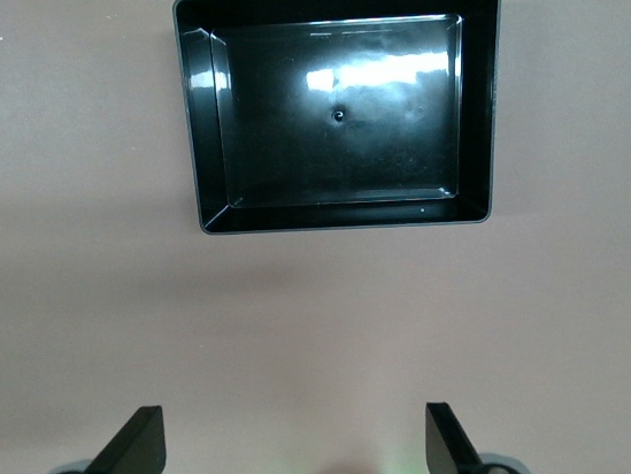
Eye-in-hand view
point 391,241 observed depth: 58.9 cm
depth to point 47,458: 70.4 cm
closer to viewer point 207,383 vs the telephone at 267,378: telephone not found
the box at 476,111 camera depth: 50.1 cm
